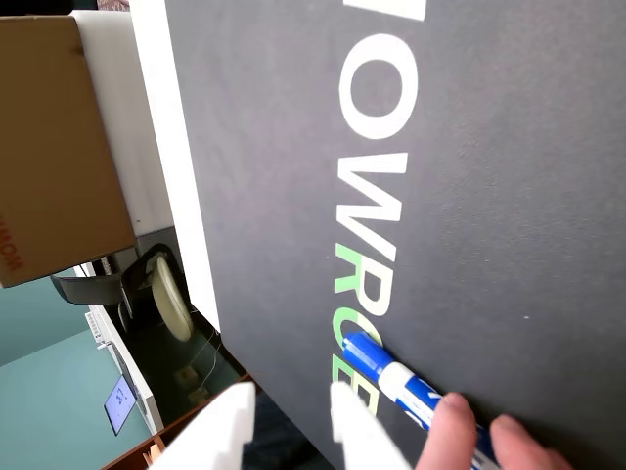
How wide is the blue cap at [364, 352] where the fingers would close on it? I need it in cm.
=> ~2 cm.
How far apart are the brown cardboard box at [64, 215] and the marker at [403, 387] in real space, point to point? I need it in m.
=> ~0.69 m.
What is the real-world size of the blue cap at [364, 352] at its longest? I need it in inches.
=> ~1 in.
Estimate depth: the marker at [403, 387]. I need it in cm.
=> ~17 cm.
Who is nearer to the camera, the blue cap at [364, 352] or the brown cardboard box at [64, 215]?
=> The blue cap.
